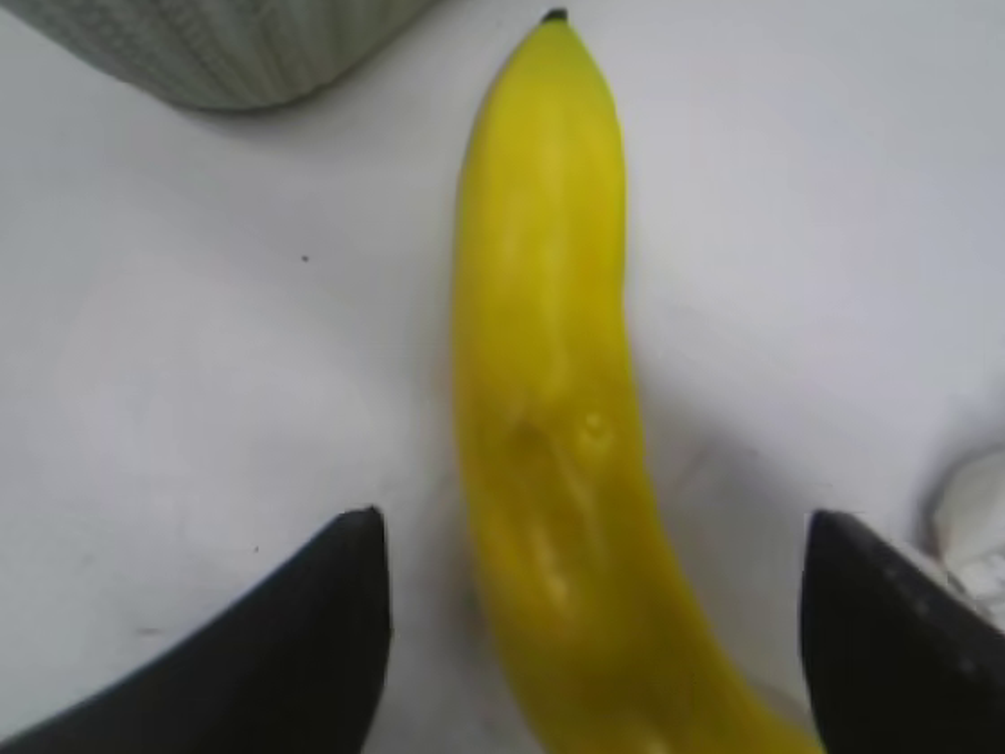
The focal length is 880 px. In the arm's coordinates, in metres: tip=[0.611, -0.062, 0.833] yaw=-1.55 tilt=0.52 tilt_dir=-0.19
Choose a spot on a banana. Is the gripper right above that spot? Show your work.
Banana: pixel (541, 406)
Going straight down, the gripper lands at: (577, 579)
Offset right in the image ≈ -0.005 m
Offset up in the image ≈ 0.027 m
Image right, in the arm's axes = (cos(yaw), sin(yaw)) = (cos(-1.55), sin(-1.55)) = (0.021, -1.000)
Image up, in the arm's axes = (-sin(yaw), cos(yaw)) = (1.000, 0.021)
Move = offset right * image right + offset up * image up = -0.005 * (0.021, -1.000) + 0.027 * (1.000, 0.021) = (0.027, 0.006) m
New position = tip + move = (0.611, -0.062) + (0.027, 0.006) = (0.638, -0.056) m
Distance to move = sqrt(0.027^2 + 0.006^2) = 0.028 m
Lined up (within 0.02 m)? 0.028 >= 0.02, so no
